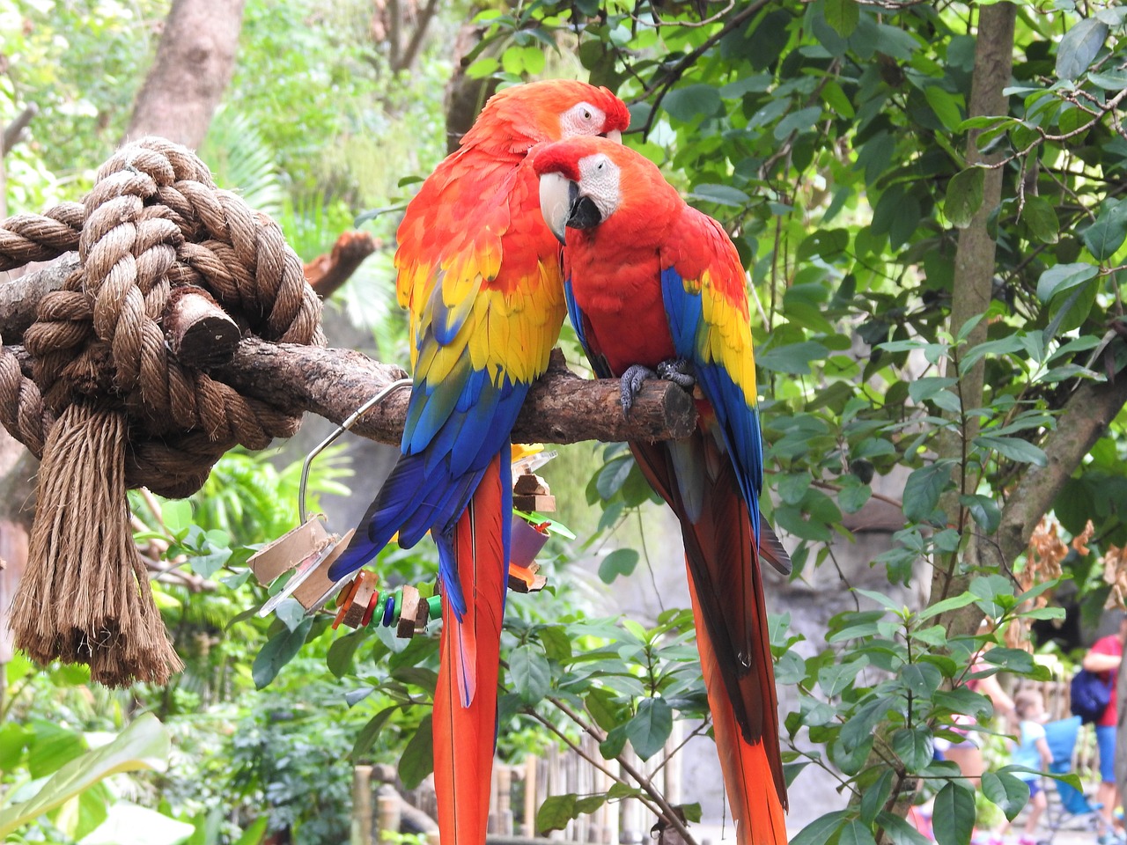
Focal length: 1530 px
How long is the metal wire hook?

about 0.19 m

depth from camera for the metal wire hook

about 1.79 m

